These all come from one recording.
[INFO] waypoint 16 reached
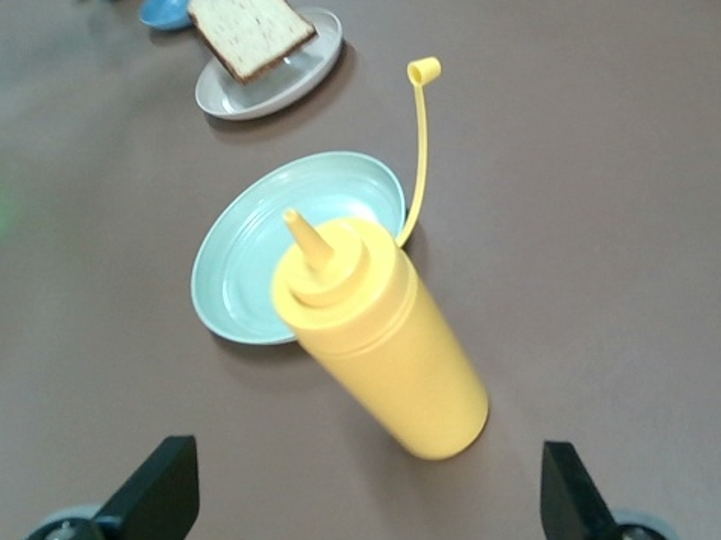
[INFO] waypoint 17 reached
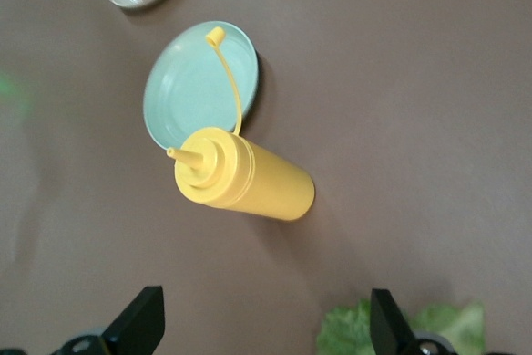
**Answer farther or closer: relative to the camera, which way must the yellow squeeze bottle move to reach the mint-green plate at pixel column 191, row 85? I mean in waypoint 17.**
farther

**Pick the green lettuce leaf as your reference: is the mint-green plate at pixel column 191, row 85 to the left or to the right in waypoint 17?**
left

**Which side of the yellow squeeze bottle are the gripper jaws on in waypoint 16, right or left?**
right

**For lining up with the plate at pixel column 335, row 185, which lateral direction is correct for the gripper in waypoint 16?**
left

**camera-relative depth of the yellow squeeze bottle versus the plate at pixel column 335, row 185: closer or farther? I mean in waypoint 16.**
closer

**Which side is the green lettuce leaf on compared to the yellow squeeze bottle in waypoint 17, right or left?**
right

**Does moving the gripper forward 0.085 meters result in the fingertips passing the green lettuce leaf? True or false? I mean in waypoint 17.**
false

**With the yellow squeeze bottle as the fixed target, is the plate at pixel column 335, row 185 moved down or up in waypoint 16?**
down

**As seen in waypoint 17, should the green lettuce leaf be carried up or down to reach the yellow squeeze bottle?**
up

